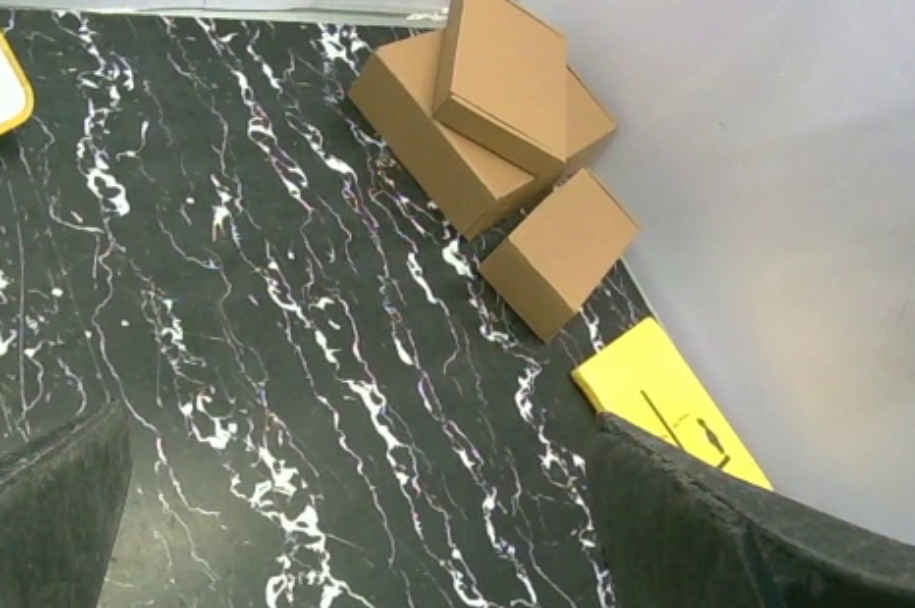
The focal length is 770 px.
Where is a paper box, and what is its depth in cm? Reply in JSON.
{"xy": [470, 181], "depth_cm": 70.6}
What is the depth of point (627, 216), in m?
0.80
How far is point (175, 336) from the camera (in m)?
0.55
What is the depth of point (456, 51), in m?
0.71
